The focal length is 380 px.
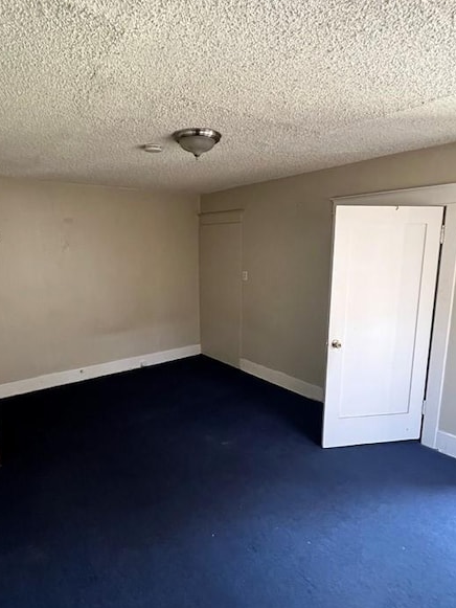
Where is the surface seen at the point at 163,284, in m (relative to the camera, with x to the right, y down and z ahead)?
(-0.88, -0.26, 5.09)

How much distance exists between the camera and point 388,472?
2.78 metres

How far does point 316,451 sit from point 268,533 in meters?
0.98

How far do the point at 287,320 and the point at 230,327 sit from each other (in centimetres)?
99

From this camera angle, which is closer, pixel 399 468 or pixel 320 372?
pixel 399 468

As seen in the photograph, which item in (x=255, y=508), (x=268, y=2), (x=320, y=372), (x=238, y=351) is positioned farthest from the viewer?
(x=238, y=351)

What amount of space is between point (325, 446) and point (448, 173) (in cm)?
227

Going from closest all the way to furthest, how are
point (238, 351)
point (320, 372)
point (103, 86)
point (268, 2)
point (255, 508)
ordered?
point (268, 2)
point (103, 86)
point (255, 508)
point (320, 372)
point (238, 351)

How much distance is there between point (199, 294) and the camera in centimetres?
546

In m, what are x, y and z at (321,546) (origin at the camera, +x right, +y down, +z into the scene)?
(0.52, 1.36, 2.10)

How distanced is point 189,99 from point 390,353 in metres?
2.38

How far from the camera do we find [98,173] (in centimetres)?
361

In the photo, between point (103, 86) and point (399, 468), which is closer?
point (103, 86)

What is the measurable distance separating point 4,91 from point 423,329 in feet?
10.1

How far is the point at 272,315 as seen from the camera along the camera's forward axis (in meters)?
4.40

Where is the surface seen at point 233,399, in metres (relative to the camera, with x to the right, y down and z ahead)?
(0.05, 1.02, 4.01)

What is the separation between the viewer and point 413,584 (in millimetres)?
1876

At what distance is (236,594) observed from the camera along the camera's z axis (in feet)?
5.87

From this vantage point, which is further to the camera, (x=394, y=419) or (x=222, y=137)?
(x=394, y=419)

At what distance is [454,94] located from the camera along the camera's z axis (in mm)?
1887

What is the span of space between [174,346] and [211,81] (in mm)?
4047

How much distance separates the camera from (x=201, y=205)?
17.1ft

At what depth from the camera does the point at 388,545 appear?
211 centimetres
